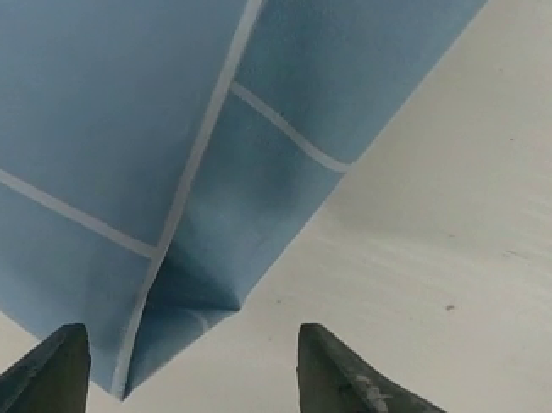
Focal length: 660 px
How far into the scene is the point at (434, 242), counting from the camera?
17.0 centimetres
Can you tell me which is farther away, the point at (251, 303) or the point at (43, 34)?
The point at (251, 303)
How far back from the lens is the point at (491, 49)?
14.0 centimetres
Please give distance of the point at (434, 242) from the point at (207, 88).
6.8 centimetres
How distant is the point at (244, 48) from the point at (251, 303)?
8.1 centimetres
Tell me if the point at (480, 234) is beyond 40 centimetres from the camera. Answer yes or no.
No
